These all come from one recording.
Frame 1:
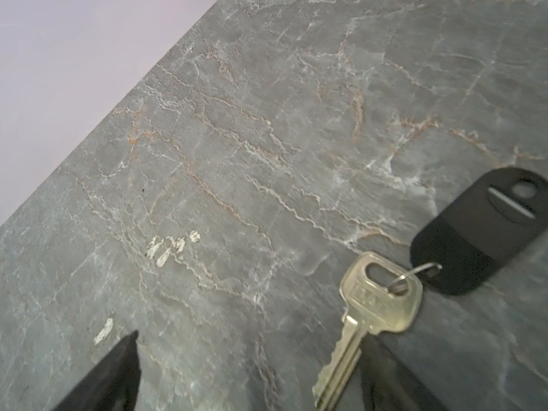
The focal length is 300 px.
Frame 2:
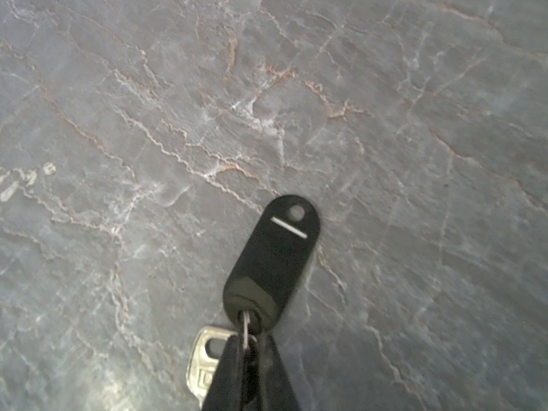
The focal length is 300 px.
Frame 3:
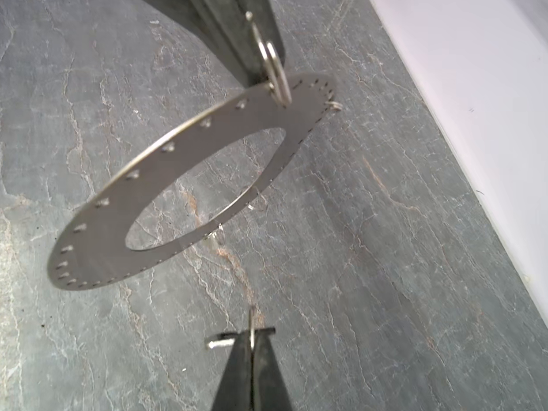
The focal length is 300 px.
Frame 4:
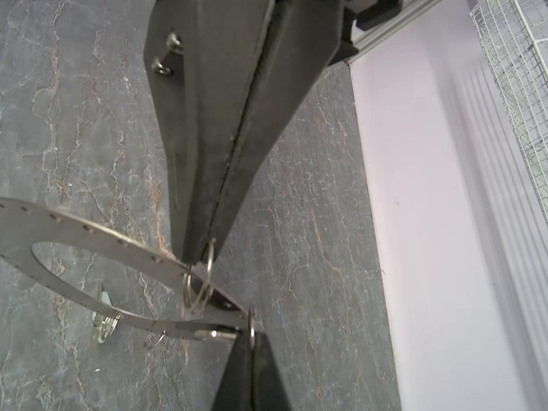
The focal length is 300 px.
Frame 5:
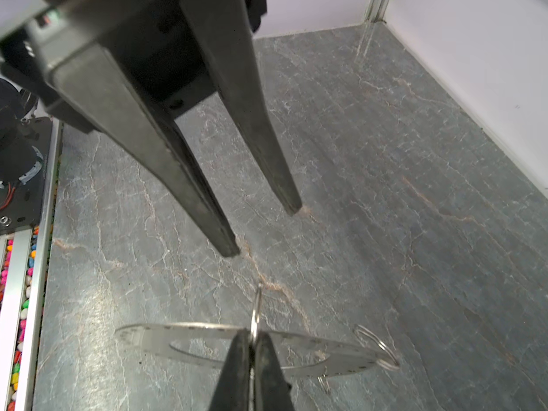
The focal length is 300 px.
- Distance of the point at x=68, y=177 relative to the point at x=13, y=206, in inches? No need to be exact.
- Somewhere around 3 inches.
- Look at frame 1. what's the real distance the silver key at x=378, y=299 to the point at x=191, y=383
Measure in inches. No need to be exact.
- Looks like 3 inches.
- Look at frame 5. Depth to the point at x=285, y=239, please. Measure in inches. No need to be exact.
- The point at x=285, y=239 sits about 16 inches away.
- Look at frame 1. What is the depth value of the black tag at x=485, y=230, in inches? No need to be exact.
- It's about 4 inches away.
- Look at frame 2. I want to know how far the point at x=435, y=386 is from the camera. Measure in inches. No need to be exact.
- Roughly 4 inches from the viewpoint.
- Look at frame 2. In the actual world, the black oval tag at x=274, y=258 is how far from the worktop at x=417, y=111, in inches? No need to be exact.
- Best guess: 3 inches.
